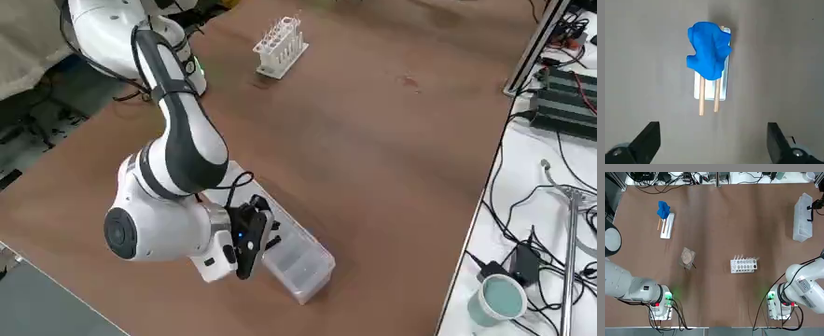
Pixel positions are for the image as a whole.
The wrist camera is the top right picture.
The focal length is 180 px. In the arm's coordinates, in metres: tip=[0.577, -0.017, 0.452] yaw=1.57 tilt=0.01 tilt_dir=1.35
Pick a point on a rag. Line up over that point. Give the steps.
Rag: at (708, 51)
Spot straight below the gripper: (721, 71)
Gap right in the image ≈ -0.030 m
Gap up in the image ≈ 0.049 m
Image right, in the arm's axes = (cos(yaw), sin(yaw)) = (cos(1.57), sin(1.57)) = (0.001, 1.000)
Image up, in the arm's axes = (-sin(yaw), cos(yaw)) = (-1.000, 0.001)
Move = gap right · image right + gap up · image up = -0.030 · (0.001, 1.000) + 0.049 · (-1.000, 0.001) = (-0.049, -0.030) m
Goal = tip + move = (0.577, -0.017) + (-0.049, -0.030) = (0.528, -0.047) m
Length of the move = √((-0.049)² + (-0.030)²) = 0.057 m
Lined up before the move (within 0.02 m)? 0.057 ≥ 0.02, so no
